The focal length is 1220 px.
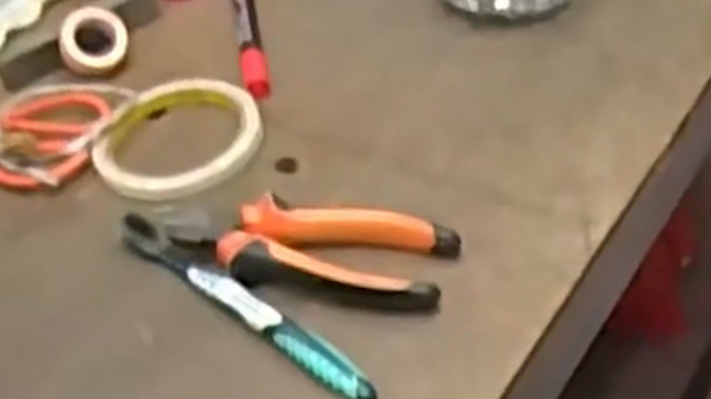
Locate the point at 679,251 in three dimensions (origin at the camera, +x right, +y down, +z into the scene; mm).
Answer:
(381, 61, 1414)

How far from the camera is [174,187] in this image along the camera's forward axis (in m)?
0.68

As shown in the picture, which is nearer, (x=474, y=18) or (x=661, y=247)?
(x=474, y=18)

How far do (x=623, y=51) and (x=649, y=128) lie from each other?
0.233 ft

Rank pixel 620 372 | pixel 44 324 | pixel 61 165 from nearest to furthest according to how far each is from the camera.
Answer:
pixel 44 324 → pixel 61 165 → pixel 620 372

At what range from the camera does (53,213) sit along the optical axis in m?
0.70

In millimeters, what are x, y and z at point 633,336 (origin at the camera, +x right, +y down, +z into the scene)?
(312, 154, 1356)

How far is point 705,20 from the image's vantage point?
73.5cm

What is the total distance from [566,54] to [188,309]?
0.27 m

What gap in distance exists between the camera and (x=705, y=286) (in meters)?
1.45

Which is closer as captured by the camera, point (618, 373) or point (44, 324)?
point (44, 324)

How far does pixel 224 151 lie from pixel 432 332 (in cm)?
18.2

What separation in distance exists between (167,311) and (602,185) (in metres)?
0.23

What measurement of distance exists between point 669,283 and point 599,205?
2.654 ft

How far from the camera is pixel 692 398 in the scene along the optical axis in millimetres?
1220

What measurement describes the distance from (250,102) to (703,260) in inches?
34.34

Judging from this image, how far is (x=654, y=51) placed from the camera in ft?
2.35

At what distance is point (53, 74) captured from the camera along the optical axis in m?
0.79

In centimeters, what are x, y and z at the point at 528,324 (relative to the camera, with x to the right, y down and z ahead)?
(8.3, 6.0, 58.7)

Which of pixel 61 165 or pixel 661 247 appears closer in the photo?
pixel 61 165

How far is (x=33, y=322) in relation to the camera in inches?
24.99

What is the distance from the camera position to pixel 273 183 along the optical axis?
0.68 m

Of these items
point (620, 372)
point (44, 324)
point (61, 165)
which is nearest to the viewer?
point (44, 324)
